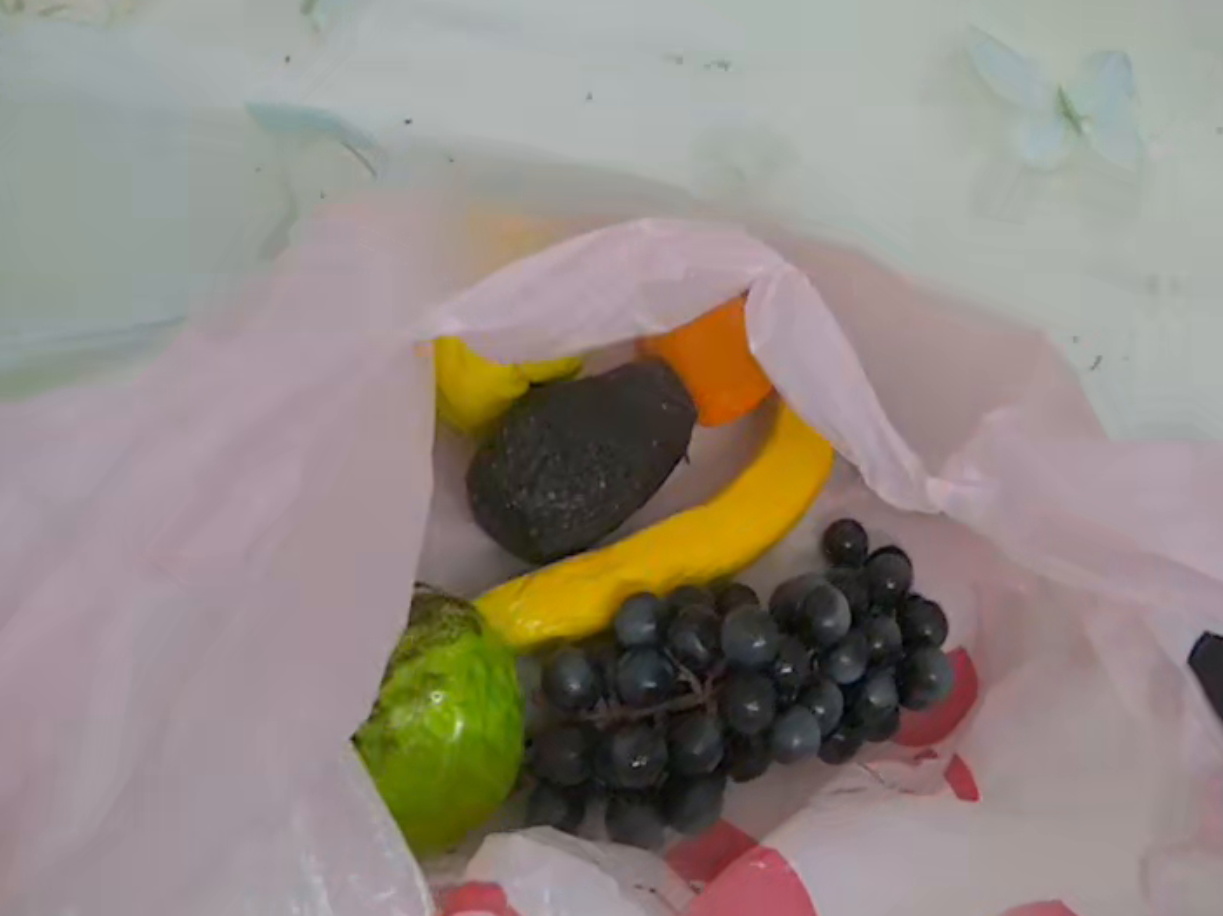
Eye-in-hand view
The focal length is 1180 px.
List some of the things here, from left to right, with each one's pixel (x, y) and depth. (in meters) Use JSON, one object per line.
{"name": "dark avocado", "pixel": [570, 462], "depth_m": 0.392}
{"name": "yellow banana", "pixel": [706, 544], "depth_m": 0.403}

